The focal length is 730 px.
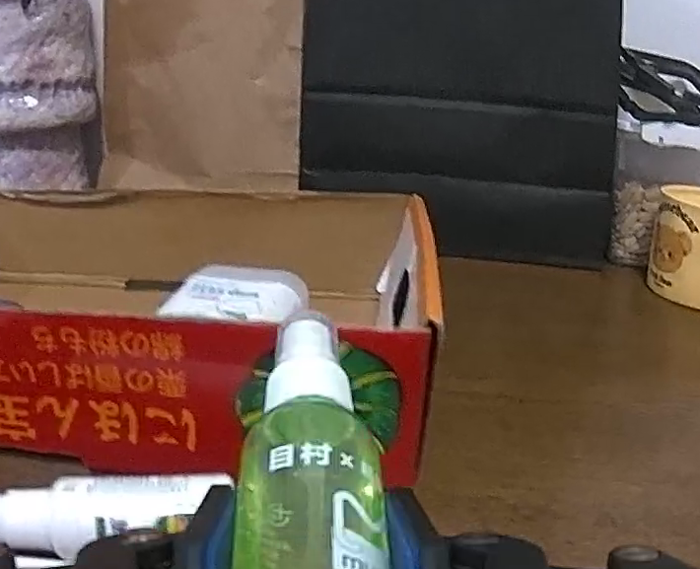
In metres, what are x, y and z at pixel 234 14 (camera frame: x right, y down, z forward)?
(-0.104, -0.249, 0.636)

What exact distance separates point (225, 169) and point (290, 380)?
1.709 feet

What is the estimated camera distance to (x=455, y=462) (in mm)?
307

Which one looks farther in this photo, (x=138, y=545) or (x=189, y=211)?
(x=189, y=211)

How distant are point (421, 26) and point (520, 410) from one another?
13.74 inches

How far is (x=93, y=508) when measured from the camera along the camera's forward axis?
0.727 ft

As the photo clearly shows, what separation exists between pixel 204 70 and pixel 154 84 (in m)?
0.056

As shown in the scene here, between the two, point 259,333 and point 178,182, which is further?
point 178,182

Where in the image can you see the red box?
[71,397]

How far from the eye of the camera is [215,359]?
0.261 m

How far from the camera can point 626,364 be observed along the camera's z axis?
41.4cm

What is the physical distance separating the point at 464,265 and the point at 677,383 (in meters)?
0.234

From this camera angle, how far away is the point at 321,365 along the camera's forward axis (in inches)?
6.87

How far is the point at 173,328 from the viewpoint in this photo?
0.847 feet

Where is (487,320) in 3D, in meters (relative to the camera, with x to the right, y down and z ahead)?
(0.090, 0.023, 0.475)

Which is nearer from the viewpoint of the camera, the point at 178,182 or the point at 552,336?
the point at 552,336

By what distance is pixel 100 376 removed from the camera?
267 millimetres

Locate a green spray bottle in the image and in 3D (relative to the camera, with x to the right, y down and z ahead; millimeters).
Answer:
(314,505), at (-6, 39, 126)

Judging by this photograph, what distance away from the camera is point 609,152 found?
0.571m
